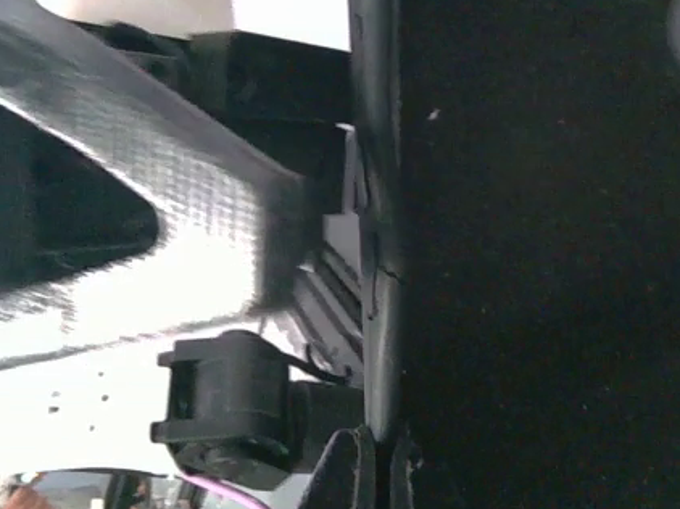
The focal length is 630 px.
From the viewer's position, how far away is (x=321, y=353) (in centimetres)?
56.8

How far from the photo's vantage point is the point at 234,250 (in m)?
0.072

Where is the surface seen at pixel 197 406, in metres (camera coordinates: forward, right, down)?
(0.379, -0.084, 0.090)

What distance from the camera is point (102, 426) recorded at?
14.85 inches

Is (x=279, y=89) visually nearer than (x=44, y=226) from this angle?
No

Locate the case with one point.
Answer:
(597,256)

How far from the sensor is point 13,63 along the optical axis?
0.280ft

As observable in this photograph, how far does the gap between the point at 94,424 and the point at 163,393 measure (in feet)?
0.138

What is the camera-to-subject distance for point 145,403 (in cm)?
38.5

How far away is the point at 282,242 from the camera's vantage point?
0.070 metres

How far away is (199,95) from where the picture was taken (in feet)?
0.506

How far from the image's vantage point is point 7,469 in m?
0.368

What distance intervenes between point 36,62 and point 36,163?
0.019 meters

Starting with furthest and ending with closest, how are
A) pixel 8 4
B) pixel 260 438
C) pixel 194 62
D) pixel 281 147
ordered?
pixel 260 438
pixel 281 147
pixel 194 62
pixel 8 4

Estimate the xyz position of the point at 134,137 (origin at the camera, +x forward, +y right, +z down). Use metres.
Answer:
(0.078, -0.025, -0.014)

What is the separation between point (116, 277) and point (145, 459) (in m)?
0.328

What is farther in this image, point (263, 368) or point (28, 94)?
point (263, 368)
